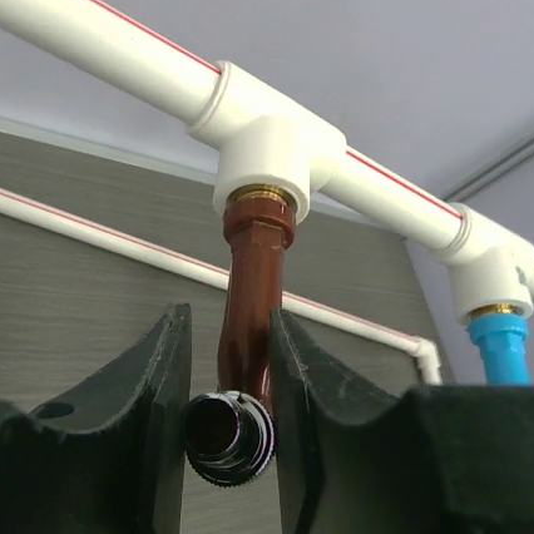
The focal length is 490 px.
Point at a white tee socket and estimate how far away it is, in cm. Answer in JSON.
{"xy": [263, 141], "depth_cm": 19.1}
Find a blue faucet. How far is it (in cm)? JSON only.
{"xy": [502, 345], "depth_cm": 24.3}
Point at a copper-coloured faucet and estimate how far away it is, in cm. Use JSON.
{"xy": [251, 288], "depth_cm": 16.7}
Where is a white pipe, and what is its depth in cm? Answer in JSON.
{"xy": [83, 18], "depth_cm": 16.9}
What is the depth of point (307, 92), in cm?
68.1
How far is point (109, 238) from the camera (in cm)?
58.3
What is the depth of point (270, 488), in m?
0.562
